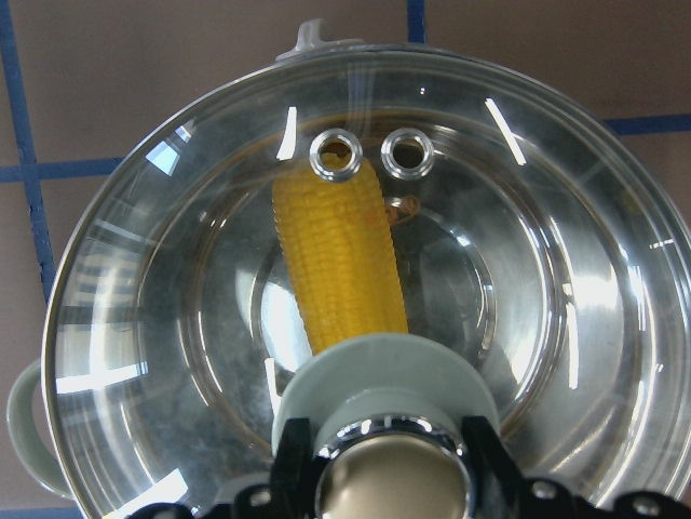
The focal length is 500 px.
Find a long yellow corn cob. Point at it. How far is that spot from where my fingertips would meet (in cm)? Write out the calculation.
Where the fingertips would meet: pixel (385, 444), depth ≈ 16.0 cm
Long yellow corn cob: pixel (332, 226), depth ≈ 21.6 cm
Forward = object depth - fingertip depth = 21.6 - 16.0 = 5.6 cm
Right of the fingertips ≈ -1.9 cm
Down from the fingertips ≈ -7.3 cm
Distance = sqrt(forward^2 + right^2 + down^2) = sqrt(5.6^2 + (-1.9)^2 + (-7.3)^2) = 9.4 cm
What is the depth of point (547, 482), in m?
0.111
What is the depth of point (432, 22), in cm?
28.6
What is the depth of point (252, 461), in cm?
24.9
